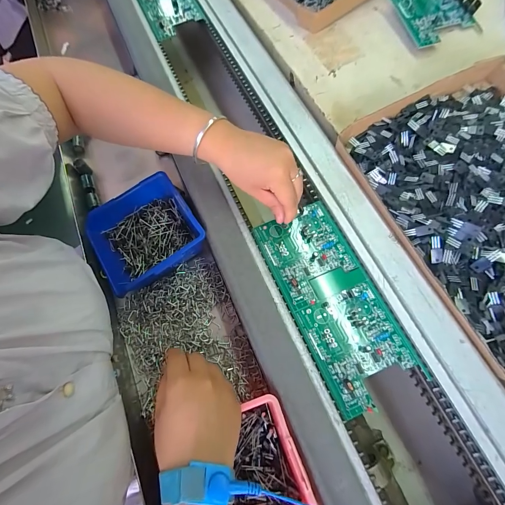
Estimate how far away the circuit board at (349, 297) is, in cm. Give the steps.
Edges: (275, 221), (370, 411)
Physical size ≈ 23.4 cm
Apparent size = √((370 - 275)² + (411 - 221)²) = 212 px
Focal length ≈ 280 px
Depth = focal length × physical size / apparent size = 280 × 23.4 / 212 = 30.9 cm
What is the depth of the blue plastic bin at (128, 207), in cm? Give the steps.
Edges: (97, 260), (189, 207)
Physical size ≈ 13.8 cm
Apparent size = √((189 - 97)² + (260 - 207)²) = 106 px
Depth = focal length × physical size / apparent size = 280 × 13.8 / 106 = 36.5 cm
